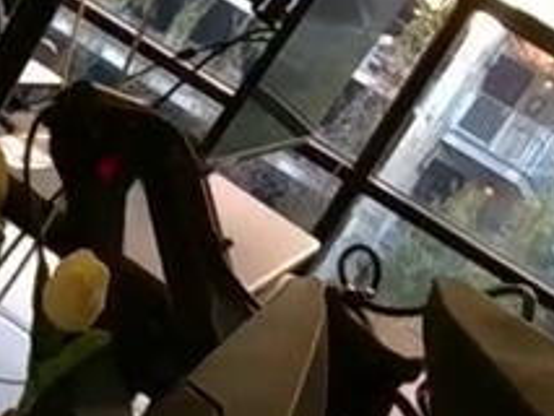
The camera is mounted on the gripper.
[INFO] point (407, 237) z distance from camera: 3.383 m
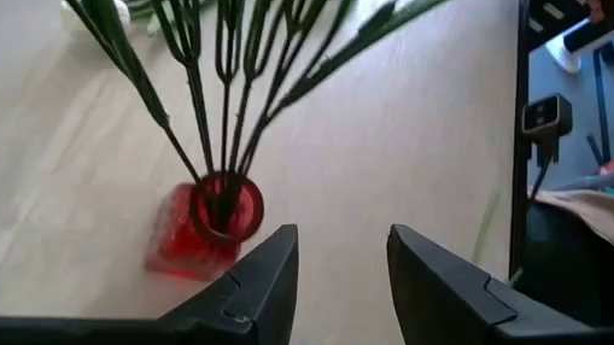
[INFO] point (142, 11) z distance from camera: 0.315 m
